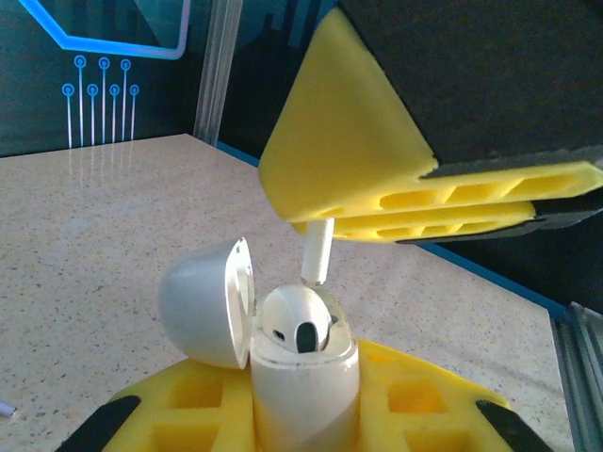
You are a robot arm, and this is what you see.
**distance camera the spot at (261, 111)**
It's roughly 0.72 meters from the lens.

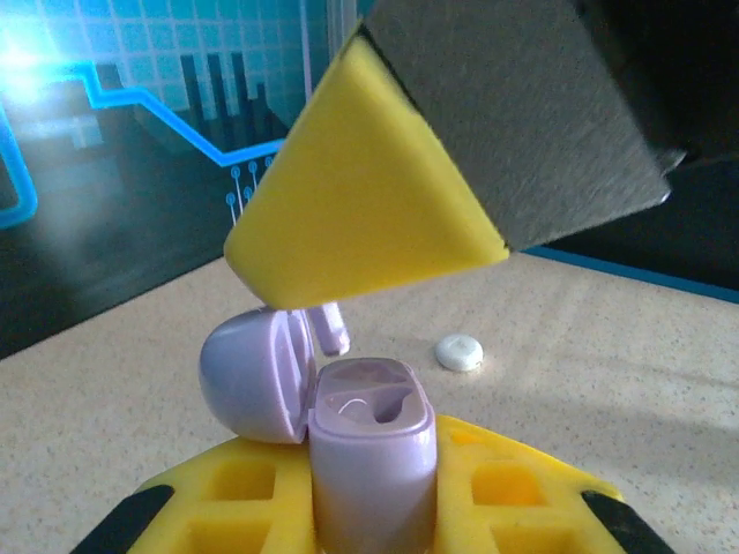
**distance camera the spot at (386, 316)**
It's roughly 0.57 meters from the lens.

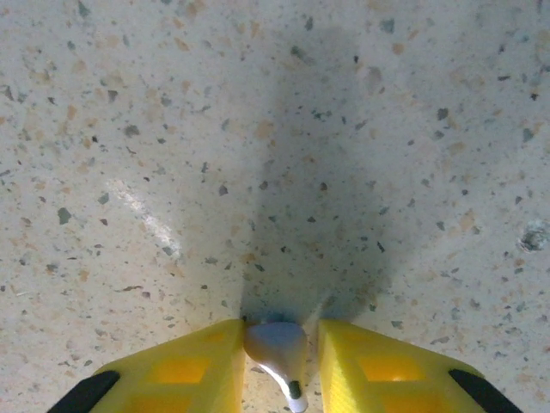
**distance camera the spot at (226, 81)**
It's roughly 0.07 meters from the lens.

